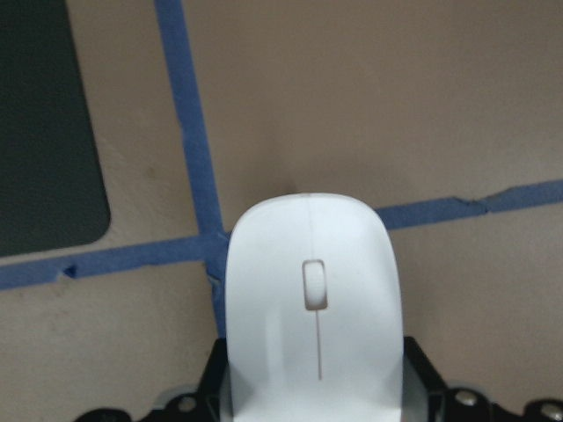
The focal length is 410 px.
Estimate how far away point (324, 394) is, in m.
0.136
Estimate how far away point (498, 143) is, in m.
0.169
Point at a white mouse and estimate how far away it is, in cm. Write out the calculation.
Position in the image: (313, 296)
Opposite edges: (226, 307), (400, 307)
Span in the image = 400 - 226 = 174 px
Actual span ~ 5.9 cm
Depth = focal length * actual span / span in the image = 410 * 5.9 / 174 = 13.9 cm
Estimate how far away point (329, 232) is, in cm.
13.7
